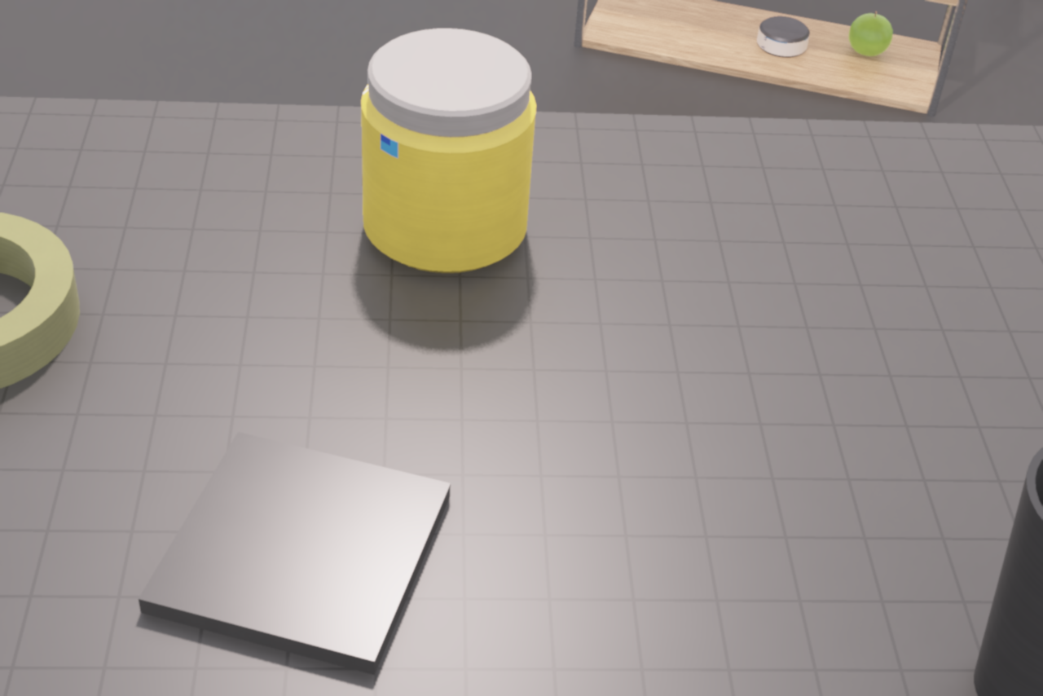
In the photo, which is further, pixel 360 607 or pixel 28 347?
pixel 28 347

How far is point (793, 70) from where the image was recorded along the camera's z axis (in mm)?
2514

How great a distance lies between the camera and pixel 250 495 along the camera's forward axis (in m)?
0.639

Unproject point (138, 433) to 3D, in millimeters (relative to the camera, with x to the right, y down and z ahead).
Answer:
(-171, 38, 674)

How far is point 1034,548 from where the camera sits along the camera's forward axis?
1.721 feet

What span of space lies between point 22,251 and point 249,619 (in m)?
0.248

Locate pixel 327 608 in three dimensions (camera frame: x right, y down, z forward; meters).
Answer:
(-0.076, 0.103, 0.597)

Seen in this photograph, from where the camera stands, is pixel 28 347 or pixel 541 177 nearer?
pixel 28 347

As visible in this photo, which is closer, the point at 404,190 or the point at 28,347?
the point at 28,347

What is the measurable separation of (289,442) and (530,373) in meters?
0.120

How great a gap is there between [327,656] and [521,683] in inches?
2.98

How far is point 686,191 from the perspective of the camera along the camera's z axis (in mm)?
837

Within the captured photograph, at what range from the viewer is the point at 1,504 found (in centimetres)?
63.9

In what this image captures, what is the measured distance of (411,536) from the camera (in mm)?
627

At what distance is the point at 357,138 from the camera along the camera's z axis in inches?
33.74

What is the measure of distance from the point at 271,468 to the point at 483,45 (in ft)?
0.797

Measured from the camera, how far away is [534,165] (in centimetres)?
84.8

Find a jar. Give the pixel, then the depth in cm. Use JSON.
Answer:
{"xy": [446, 149], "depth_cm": 71.5}
